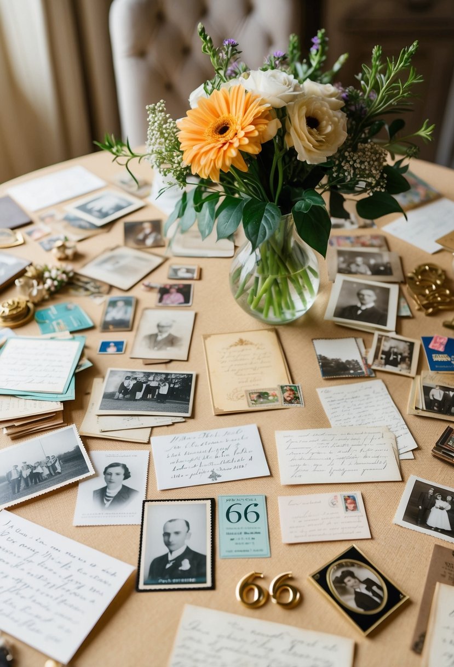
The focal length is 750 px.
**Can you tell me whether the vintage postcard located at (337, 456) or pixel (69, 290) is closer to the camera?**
The vintage postcard located at (337, 456), I think.

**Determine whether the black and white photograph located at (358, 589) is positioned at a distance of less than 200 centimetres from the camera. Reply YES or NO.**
YES.

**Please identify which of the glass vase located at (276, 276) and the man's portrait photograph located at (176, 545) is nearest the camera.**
The man's portrait photograph.

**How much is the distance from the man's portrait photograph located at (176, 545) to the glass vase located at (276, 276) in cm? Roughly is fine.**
Around 32 centimetres, point to point.

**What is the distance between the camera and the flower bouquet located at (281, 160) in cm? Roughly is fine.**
Depth: 78 centimetres.

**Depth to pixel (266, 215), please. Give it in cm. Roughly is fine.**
Roughly 76 centimetres.

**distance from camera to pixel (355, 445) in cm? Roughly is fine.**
Roughly 79 centimetres from the viewpoint.

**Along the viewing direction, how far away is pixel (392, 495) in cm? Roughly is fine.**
75 centimetres or so.

